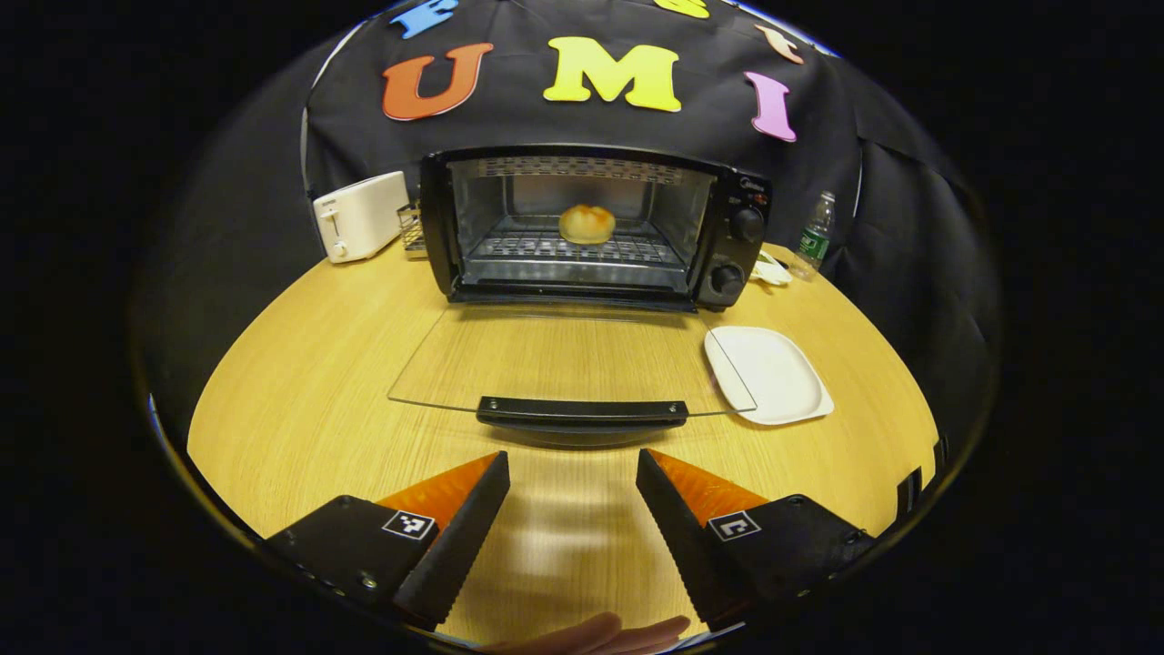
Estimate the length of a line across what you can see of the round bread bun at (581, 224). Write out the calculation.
True span: about 6.6 cm
Opposite edges: (558, 224), (615, 224)
Span in pixels = 615 - 558 = 57 px
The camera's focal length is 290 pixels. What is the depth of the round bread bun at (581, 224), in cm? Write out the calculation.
Distance from the camera = focal length * true span / span in pixels = 290 * 6.6 / 57 = 33.6 cm
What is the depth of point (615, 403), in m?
0.183
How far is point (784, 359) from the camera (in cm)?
26.0
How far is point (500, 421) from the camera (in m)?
0.176
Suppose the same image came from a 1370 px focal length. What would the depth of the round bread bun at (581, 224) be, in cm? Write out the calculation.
Distance from the camera = focal length * true span / span in pixels = 1370 * 6.6 / 57 = 158.6 cm
